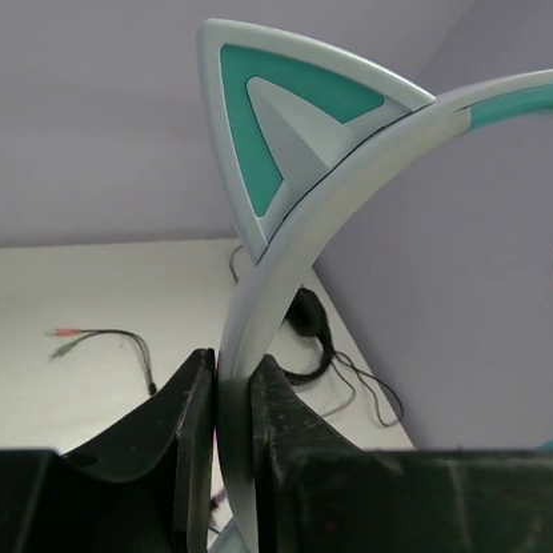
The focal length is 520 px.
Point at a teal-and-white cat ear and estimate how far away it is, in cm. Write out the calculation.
Pixel: (293, 103)
Edge pixels: (203, 25), (333, 167)
Size in pixels = √((333 - 203)² + (167 - 25)²) = 193 px
Physical size ≈ 4.0 cm
Depth = focal length · physical size / size in pixels = 520 · 4.0 / 193 = 10.8 cm
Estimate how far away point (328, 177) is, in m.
0.113
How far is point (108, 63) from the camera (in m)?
0.601
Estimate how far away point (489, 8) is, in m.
0.744
